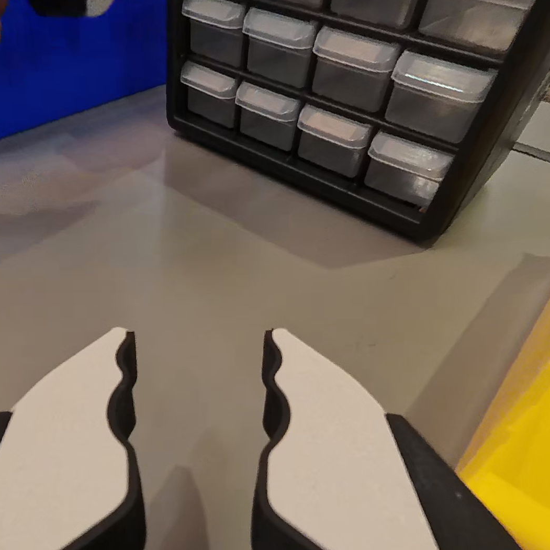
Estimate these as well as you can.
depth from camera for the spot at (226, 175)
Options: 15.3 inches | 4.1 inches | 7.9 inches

15.3 inches

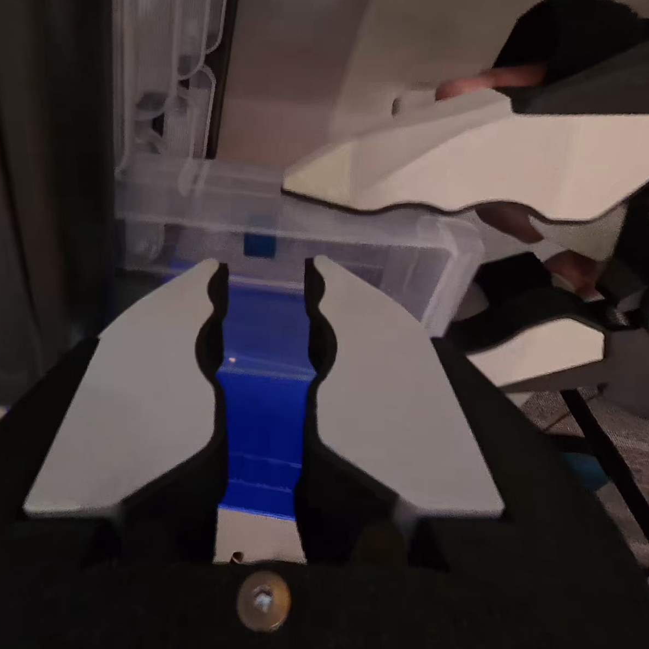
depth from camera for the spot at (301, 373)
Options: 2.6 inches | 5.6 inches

5.6 inches

